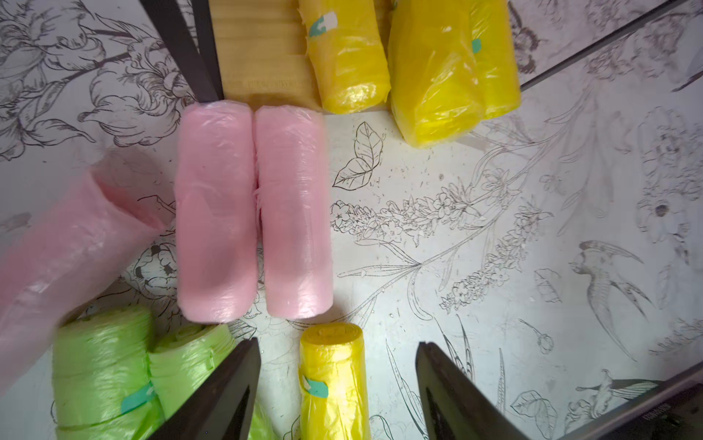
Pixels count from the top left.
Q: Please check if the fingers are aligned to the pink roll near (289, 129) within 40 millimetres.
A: No
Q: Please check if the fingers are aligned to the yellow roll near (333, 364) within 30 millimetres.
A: No
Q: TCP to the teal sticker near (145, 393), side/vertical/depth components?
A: Shift 123 millimetres to the left, 76 millimetres down and 29 millimetres forward.
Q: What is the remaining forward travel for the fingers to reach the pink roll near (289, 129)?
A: 115 millimetres.
